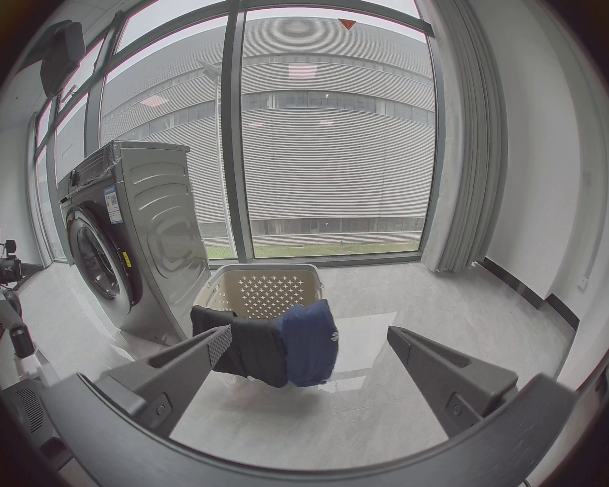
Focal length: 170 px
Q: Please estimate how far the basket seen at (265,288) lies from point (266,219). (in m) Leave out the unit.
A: 0.629
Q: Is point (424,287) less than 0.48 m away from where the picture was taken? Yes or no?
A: no
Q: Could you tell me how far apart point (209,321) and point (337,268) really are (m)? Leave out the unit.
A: 0.990
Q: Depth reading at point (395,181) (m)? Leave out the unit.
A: 1.104
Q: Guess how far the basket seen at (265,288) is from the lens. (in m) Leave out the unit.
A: 0.655
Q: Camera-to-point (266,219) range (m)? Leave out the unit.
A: 1.164
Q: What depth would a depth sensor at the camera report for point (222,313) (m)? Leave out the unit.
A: 0.396
